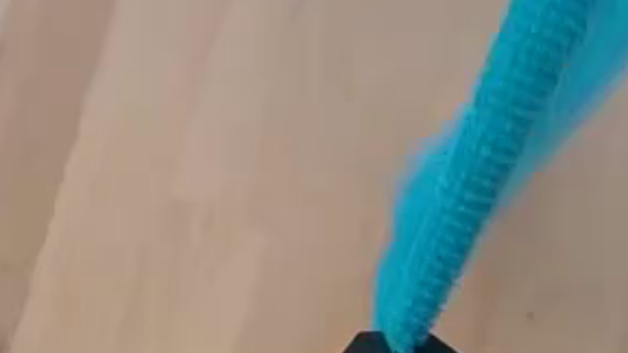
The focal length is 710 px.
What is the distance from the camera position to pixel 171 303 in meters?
0.288

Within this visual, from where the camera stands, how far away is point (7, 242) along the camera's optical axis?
1.003ft

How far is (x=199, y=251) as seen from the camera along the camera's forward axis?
0.288m

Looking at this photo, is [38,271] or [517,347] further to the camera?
[38,271]

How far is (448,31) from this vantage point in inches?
11.03

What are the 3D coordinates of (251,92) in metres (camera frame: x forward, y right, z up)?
(0.293, -0.025, 0.033)

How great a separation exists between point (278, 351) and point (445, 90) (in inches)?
4.80

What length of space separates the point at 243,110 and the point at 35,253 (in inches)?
4.28

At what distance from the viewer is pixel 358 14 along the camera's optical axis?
28.8 centimetres

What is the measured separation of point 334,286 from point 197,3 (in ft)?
0.426

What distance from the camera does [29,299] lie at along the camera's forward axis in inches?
11.84

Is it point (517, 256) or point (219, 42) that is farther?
point (219, 42)

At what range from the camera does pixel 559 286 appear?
0.259 meters

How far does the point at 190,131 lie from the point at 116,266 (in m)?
0.064

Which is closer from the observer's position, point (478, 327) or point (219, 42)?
point (478, 327)

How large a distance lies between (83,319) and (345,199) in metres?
0.122

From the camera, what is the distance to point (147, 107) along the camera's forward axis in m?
0.301

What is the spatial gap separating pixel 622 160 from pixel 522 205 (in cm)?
4.0

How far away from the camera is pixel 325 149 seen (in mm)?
284

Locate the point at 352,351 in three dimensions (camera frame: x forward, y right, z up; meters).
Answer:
(0.098, 0.005, -0.025)

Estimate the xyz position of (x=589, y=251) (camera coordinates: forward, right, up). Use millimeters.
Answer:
(259, 103, -28)
